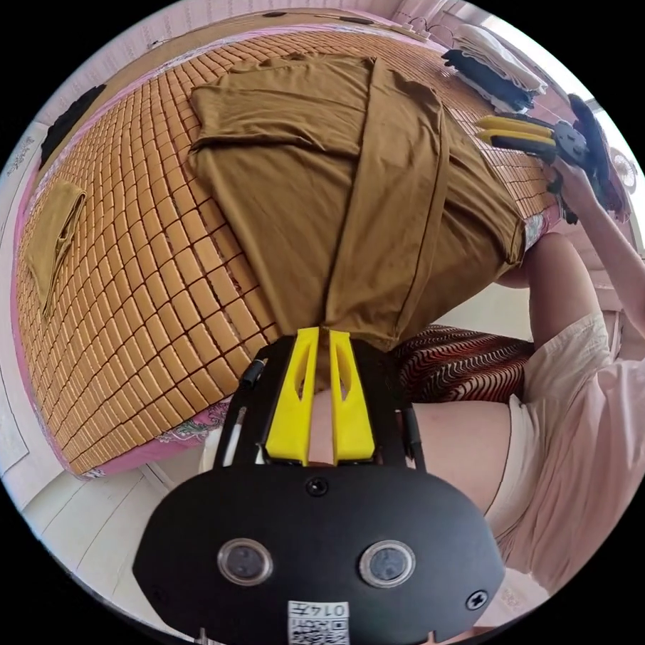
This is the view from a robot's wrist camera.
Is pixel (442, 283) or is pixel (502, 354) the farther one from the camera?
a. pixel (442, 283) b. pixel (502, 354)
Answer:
b.
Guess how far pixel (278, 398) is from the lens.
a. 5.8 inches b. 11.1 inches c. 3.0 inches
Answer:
c.
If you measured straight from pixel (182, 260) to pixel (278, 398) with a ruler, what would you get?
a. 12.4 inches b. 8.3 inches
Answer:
b.
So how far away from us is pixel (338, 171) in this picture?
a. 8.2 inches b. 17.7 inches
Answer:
a.
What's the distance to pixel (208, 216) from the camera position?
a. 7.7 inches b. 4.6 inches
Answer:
a.
